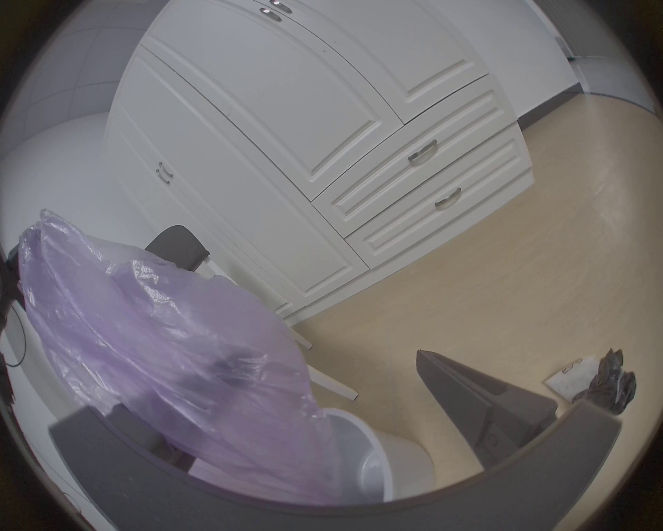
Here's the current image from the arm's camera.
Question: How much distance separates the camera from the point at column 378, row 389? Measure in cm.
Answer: The point at column 378, row 389 sits about 42.8 cm away.

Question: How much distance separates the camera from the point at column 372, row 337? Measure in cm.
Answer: The point at column 372, row 337 sits about 59.0 cm away.

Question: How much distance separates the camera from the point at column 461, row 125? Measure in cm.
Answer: The point at column 461, row 125 sits about 38.4 cm away.

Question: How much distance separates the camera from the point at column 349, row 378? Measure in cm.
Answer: The point at column 349, row 378 sits about 52.1 cm away.

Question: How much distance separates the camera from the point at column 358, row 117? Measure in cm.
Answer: The point at column 358, row 117 sits about 44.0 cm away.

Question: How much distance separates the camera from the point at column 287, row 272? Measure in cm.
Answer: The point at column 287, row 272 sits about 81.0 cm away.

